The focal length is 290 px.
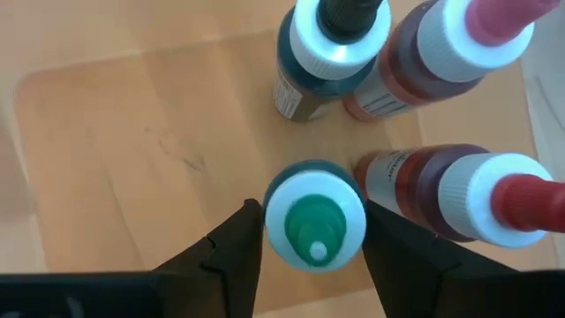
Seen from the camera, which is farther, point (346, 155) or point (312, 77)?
point (346, 155)

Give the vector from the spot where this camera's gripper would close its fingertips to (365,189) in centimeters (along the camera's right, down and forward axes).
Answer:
(3.3, -0.3, 4.5)

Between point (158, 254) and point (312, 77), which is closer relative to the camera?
point (312, 77)

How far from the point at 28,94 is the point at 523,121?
0.297 m

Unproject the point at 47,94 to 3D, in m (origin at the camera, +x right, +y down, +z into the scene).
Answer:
(-0.134, -0.038, 0.161)

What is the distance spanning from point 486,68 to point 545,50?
150 mm

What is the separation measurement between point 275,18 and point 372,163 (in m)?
0.101

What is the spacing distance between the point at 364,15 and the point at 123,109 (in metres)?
0.146

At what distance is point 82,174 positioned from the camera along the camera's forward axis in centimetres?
16.3

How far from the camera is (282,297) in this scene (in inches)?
6.62

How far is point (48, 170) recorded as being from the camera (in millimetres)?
162

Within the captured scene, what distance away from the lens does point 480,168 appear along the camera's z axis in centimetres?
8.0

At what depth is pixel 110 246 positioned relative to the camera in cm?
16.4

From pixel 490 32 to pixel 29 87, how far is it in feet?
0.711

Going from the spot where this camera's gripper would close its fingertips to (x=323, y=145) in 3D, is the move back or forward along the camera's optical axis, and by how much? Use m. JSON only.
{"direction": "forward", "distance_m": 0.062}

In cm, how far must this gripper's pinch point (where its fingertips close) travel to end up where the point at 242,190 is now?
6.9

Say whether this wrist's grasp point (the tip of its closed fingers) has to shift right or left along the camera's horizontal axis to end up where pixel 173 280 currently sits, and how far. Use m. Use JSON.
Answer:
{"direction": "left", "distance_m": 0.026}

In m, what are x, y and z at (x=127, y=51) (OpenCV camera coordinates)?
(-0.089, -0.062, 0.162)

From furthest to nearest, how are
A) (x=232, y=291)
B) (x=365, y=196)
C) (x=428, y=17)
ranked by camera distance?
(x=365, y=196), (x=428, y=17), (x=232, y=291)

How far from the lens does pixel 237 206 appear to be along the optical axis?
16.8 cm

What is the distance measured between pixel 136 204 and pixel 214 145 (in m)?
0.057

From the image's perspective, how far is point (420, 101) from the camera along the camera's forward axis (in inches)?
4.28

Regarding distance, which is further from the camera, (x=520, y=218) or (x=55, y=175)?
(x=55, y=175)

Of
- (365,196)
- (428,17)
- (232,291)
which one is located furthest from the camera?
(365,196)

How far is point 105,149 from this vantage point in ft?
0.538

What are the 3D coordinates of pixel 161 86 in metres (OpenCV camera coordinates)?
(-0.070, -0.043, 0.165)

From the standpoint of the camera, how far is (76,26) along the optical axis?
15.9 centimetres
